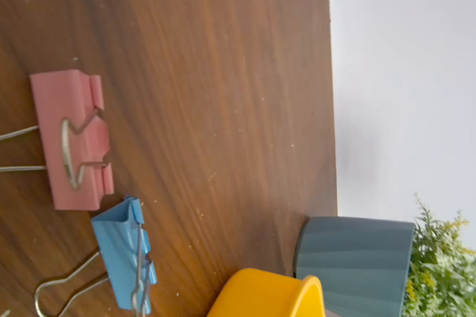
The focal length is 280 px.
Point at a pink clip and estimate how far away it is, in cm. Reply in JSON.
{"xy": [69, 99], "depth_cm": 10.8}
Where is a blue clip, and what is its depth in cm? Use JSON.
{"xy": [116, 224], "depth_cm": 13.3}
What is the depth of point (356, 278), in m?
0.32
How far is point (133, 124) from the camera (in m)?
0.15
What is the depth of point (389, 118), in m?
0.44
